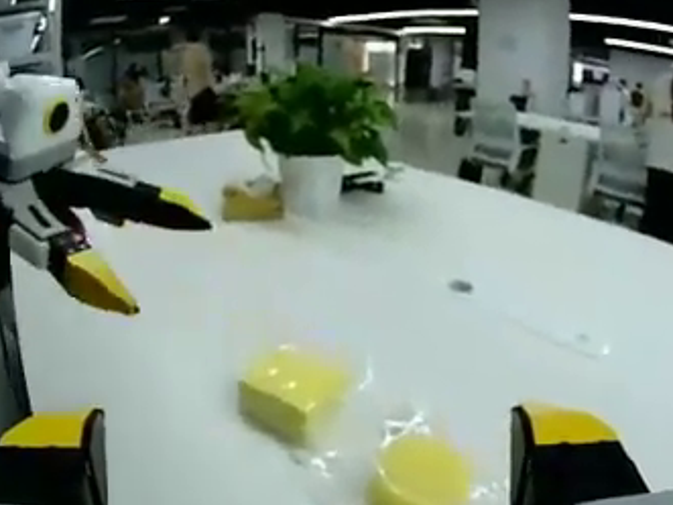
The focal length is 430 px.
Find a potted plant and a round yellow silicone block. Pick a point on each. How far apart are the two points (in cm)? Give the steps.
Potted plant: at (318, 119), depth: about 85.8 cm
Round yellow silicone block: at (417, 495), depth: about 26.0 cm
Gap in the image plane: about 41.6 cm
Depth gap = 85.8 - 26.0 = 59.8 cm
Total distance = sqrt(gap in the image plane^2 + depth gap^2) = sqrt(41.6^2 + 59.8^2) = 72.8 cm
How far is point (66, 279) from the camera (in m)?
0.21
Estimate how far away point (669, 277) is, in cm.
60.4
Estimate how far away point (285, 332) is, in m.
0.53
